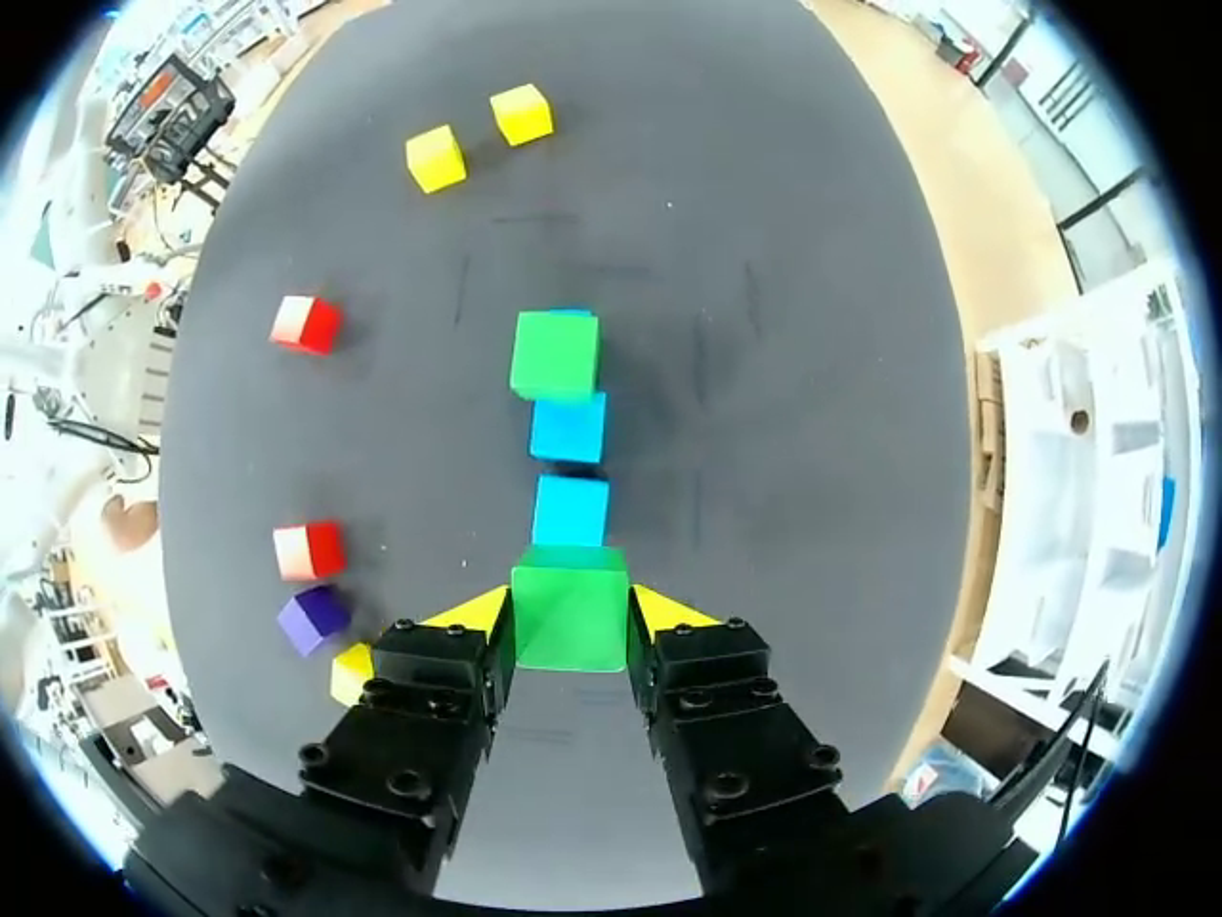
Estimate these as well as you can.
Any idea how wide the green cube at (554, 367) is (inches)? 1.2 inches.
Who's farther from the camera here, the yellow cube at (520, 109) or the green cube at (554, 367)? The yellow cube.
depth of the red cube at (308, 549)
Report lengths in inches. 6.9 inches.
